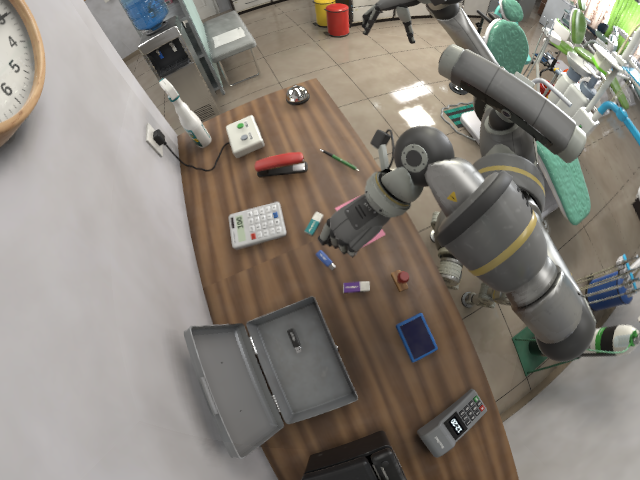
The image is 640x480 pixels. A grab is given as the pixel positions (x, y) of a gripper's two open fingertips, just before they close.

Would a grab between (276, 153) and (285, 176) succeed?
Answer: Yes

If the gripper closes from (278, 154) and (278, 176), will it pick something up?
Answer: Yes

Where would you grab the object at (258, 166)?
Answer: [[277, 154], [277, 177]]

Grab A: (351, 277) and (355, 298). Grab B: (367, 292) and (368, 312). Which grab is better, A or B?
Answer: A

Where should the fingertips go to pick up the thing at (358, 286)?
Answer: [[355, 277], [357, 297]]

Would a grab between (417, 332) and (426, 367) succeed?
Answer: No

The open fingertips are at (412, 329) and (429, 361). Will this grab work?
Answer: No

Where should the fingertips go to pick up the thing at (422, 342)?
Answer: [[399, 344], [429, 321]]

